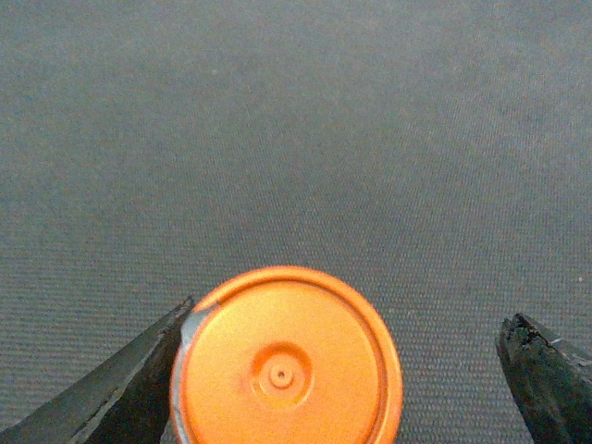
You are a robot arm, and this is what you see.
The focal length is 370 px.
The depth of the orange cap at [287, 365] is 7.5 centimetres.
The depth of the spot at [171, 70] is 26.5 centimetres.
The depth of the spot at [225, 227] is 18.6 centimetres.
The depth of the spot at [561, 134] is 22.4 centimetres.
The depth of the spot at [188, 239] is 18.3 centimetres.
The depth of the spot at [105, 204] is 19.6 centimetres.
